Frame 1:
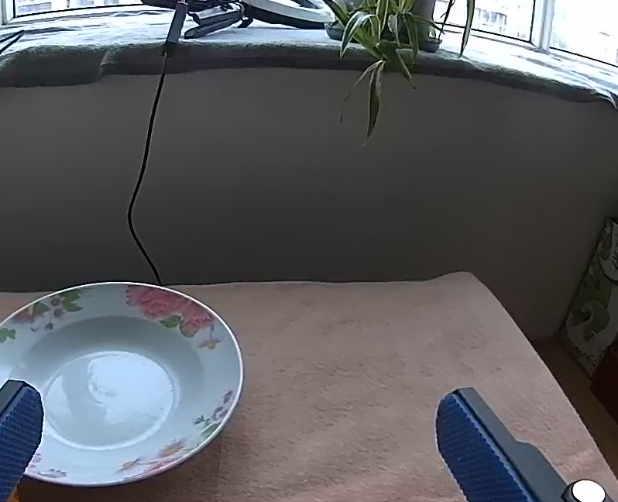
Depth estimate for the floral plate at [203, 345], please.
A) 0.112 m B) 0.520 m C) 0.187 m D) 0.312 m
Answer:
D
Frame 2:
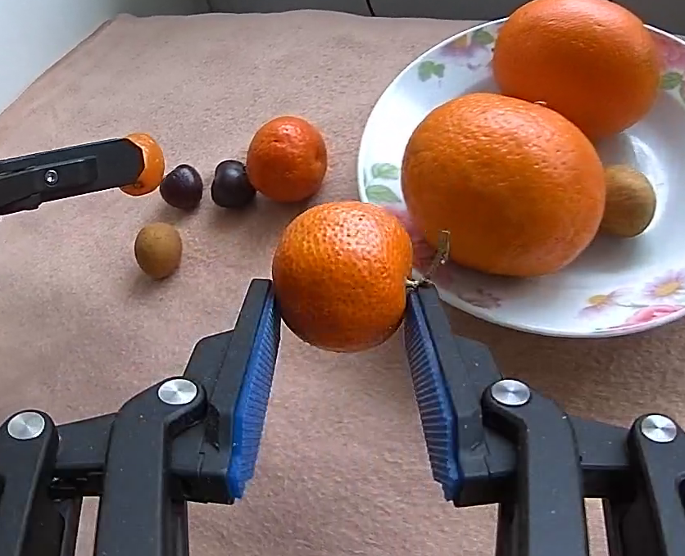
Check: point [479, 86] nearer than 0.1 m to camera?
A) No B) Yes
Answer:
A
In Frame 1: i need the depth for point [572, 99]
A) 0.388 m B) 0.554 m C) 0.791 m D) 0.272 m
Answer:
B
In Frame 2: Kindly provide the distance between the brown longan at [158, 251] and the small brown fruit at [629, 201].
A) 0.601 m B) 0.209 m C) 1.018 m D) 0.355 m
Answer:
B
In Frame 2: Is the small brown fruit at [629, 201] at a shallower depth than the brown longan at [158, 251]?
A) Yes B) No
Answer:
A
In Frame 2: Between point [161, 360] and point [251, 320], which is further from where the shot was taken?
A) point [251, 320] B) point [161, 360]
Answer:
B
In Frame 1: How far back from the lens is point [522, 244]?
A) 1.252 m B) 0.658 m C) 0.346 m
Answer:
B
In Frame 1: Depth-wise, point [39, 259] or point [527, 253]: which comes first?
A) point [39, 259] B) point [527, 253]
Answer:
A
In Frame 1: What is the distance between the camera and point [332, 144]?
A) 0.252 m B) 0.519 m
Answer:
B
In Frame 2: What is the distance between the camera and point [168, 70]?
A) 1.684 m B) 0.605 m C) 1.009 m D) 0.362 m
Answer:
D
